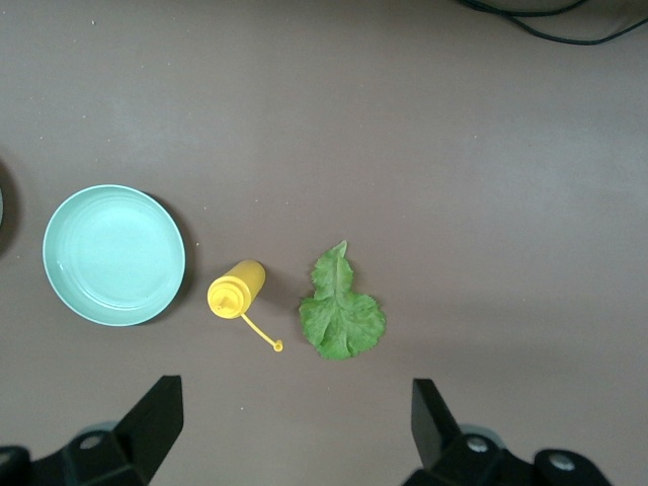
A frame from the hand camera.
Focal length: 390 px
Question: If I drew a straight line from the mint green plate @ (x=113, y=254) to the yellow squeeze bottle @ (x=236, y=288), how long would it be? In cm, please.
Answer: 25.3 centimeters

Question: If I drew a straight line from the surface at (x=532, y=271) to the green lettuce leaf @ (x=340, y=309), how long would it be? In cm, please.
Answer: 28.1 centimeters

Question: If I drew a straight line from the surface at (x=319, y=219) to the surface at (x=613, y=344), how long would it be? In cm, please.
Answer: 47.1 centimeters

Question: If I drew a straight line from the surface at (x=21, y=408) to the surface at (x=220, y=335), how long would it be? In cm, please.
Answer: 33.0 centimeters

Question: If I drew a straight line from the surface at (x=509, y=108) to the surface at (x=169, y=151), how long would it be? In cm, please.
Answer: 47.6 centimeters

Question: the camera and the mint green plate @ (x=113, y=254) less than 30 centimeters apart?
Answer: no

